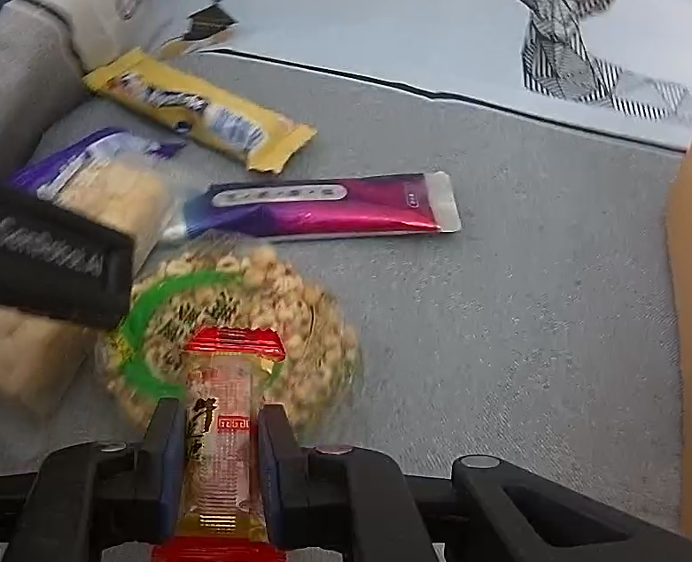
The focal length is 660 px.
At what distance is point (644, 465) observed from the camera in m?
0.211

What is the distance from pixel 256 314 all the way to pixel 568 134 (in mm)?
206

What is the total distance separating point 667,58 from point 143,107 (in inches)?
13.09

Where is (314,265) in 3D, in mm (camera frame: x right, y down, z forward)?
(-12, -6, 266)

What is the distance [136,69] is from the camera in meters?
0.319

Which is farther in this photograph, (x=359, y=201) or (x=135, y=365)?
(x=359, y=201)

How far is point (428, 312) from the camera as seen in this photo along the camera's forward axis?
0.252 metres

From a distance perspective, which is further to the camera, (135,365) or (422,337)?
(422,337)

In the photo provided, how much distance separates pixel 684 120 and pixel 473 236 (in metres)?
0.178

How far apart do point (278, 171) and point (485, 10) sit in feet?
0.694

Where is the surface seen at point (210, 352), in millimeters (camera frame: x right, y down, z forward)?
(-31, 17, 151)

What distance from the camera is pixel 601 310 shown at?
0.838 feet

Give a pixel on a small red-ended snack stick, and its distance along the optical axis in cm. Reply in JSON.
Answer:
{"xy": [225, 440], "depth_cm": 13.6}

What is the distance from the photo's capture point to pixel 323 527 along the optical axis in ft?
0.293

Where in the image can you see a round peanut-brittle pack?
(291, 325)

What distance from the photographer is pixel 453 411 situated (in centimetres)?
22.4

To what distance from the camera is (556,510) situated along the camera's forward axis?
82 mm

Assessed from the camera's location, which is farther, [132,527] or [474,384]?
[474,384]

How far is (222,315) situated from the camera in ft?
0.695
